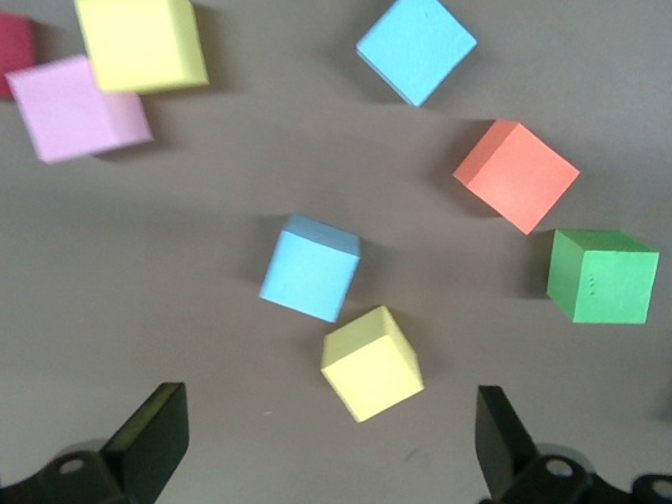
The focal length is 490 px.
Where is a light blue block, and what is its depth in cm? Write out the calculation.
Position in the image: (415, 43)
Edge pixels: (384, 79), (447, 10)
Span in pixels = sqrt((447 - 384)**2 + (79 - 10)**2) = 93 px
Physical span ~ 6.2 cm
Distance = focal length * physical span / span in pixels = 490 * 6.2 / 93 = 32.7 cm
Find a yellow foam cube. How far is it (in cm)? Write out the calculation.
Position in the image: (371, 367)
Edge pixels: (348, 325), (391, 405)
Span in pixels = sqrt((391 - 348)**2 + (405 - 325)**2) = 91 px
Physical span ~ 7.9 cm
Distance = focal length * physical span / span in pixels = 490 * 7.9 / 91 = 42.5 cm
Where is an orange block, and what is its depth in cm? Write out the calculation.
Position in the image: (511, 170)
Edge pixels: (489, 206), (541, 142)
Span in pixels = sqrt((541 - 489)**2 + (206 - 142)**2) = 82 px
Physical span ~ 5.9 cm
Distance = focal length * physical span / span in pixels = 490 * 5.9 / 82 = 35.3 cm
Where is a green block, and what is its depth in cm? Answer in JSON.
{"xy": [601, 269], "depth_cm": 38.4}
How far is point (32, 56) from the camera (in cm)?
39.5
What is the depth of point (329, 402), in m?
0.484
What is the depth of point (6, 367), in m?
0.471
